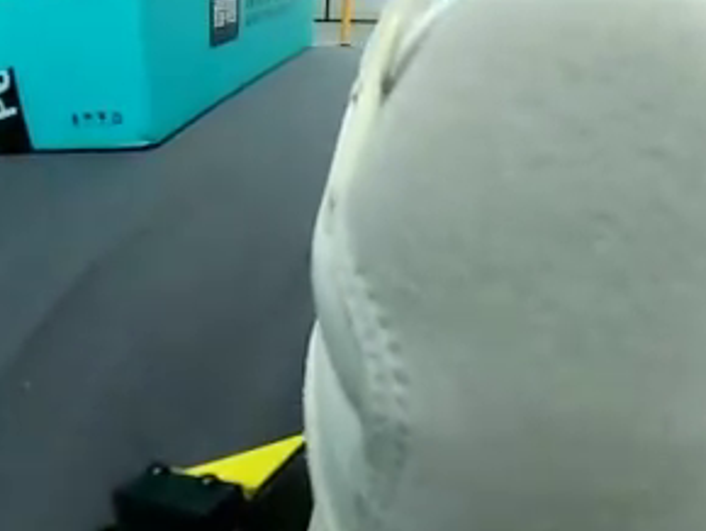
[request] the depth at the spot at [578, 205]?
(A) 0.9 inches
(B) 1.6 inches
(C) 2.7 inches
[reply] B
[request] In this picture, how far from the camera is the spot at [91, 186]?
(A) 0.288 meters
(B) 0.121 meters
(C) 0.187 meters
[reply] A
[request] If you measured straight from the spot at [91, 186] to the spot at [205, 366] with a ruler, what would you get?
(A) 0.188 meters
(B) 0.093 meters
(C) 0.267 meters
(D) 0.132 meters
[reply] A
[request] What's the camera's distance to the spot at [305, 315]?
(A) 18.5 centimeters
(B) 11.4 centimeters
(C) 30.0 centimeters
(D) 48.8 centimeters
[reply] A
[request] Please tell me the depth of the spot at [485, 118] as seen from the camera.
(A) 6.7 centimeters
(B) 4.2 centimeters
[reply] B
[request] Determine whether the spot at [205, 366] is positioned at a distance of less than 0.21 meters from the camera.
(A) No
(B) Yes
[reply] B
